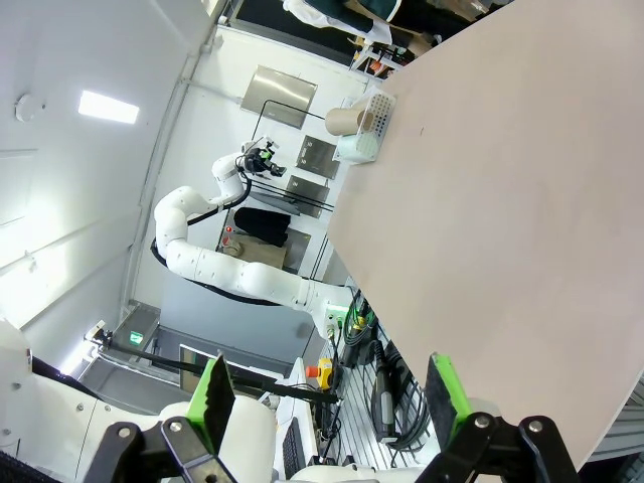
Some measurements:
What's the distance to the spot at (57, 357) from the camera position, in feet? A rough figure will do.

approx. 9 feet

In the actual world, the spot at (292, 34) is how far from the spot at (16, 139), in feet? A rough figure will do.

approx. 11 feet

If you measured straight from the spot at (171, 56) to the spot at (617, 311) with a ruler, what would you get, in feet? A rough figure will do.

approx. 13 feet

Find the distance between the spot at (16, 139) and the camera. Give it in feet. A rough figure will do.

approx. 5 feet

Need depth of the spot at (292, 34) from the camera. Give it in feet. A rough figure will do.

approx. 13 feet

